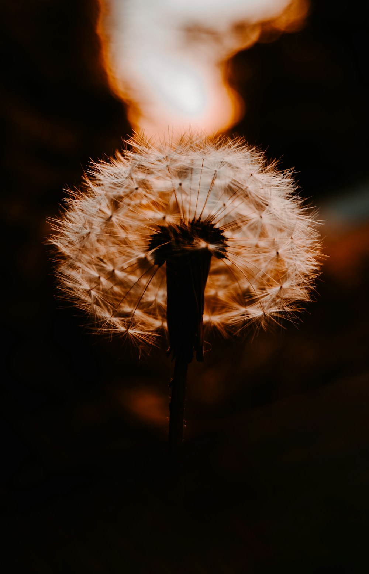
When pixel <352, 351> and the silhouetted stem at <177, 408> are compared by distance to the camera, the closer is the silhouetted stem at <177, 408>.
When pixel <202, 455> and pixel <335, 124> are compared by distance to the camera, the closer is pixel <202, 455>.
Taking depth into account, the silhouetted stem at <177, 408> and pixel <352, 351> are 43 millimetres apart.
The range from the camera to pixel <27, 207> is 83 millimetres.
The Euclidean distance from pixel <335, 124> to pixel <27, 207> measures 69 millimetres.
